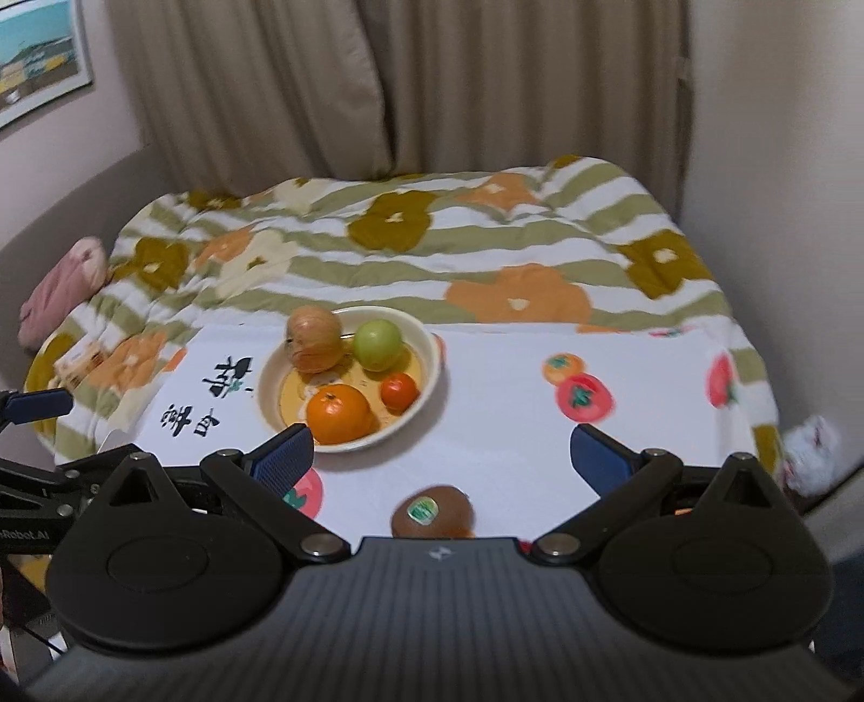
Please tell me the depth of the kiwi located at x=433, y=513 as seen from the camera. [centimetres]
The camera is 27.8 centimetres from the kiwi located at x=433, y=513.
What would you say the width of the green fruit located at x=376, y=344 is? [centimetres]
Somewhere near 5.2 centimetres.
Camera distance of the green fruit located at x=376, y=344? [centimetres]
The depth is 41.1 centimetres.
